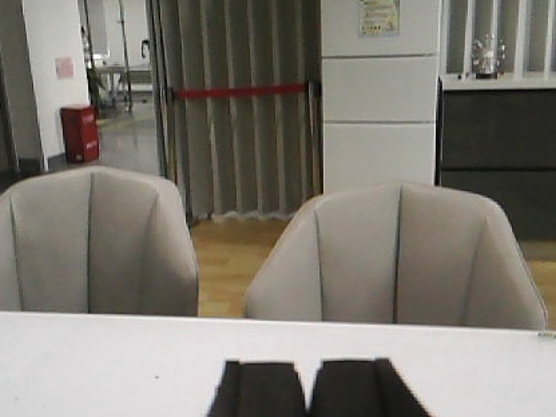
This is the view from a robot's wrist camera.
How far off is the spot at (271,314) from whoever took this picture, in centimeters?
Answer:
I'd estimate 107.1 centimeters.
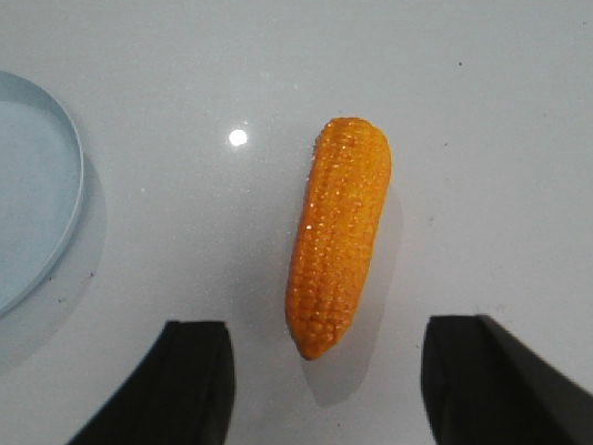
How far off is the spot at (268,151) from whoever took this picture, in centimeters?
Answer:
I'd estimate 34.8 centimeters.
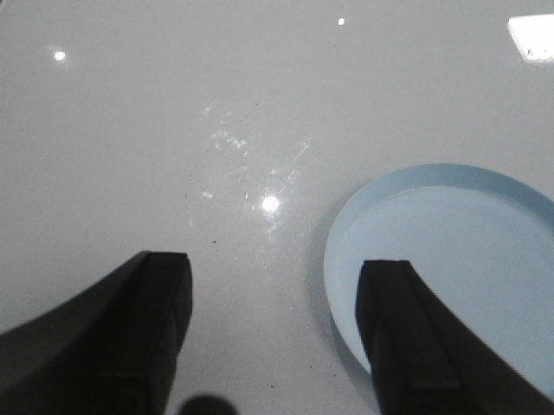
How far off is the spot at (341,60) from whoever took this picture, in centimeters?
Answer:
I'd estimate 43.3 centimeters.
